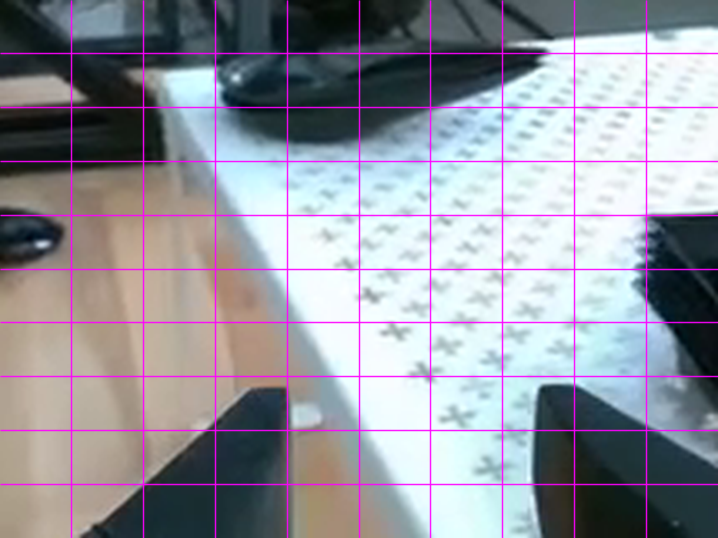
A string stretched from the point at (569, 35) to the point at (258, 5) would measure 217 centimeters.
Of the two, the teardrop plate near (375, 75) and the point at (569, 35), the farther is the point at (569, 35).
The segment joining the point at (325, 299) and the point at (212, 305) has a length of 30 centimeters.
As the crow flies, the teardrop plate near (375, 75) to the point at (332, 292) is 10 centimeters.
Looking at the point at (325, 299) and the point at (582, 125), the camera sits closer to the point at (325, 299).
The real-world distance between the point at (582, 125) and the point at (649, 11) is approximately 374 centimeters.
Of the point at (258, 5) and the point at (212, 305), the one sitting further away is the point at (258, 5).
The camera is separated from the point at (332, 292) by 25 centimeters.
